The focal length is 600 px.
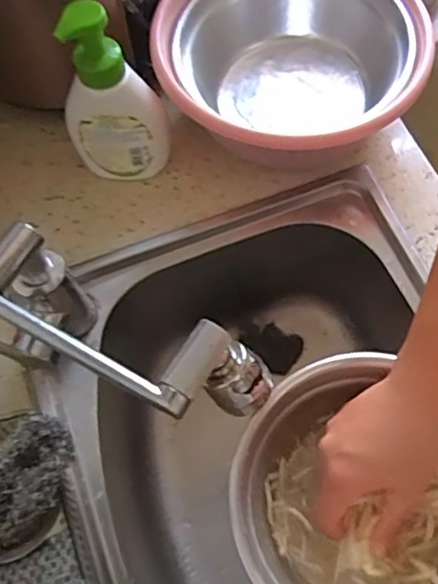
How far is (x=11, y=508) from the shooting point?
15.42 inches

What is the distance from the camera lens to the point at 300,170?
668 millimetres

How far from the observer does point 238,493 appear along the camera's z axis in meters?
0.456

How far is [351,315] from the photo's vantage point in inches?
31.01

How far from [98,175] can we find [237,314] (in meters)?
0.239

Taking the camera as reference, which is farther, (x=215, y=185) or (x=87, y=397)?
(x=215, y=185)

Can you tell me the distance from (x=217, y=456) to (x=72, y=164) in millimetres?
386

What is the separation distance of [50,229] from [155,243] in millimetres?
117

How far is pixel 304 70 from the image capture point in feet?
2.359

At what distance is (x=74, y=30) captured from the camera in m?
0.518

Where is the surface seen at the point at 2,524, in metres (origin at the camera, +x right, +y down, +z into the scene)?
(-0.136, 0.147, 0.394)

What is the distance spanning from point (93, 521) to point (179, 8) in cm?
52.3

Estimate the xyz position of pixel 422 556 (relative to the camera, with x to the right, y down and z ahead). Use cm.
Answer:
(15.8, 20.4, 45.6)

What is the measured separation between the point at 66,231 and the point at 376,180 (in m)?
0.343

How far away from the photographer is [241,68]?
28.47 inches

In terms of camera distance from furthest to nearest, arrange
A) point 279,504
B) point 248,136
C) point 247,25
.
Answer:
point 247,25 > point 248,136 > point 279,504

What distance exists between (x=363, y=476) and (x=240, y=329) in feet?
1.196

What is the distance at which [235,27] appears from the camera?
27.99 inches

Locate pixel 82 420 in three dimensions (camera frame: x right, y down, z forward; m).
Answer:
(-0.125, 0.119, 0.573)

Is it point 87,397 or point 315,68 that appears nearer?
point 87,397

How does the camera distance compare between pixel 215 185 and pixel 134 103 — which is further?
pixel 215 185

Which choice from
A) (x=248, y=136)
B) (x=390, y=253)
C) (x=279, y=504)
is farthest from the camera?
(x=390, y=253)

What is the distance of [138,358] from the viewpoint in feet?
2.436
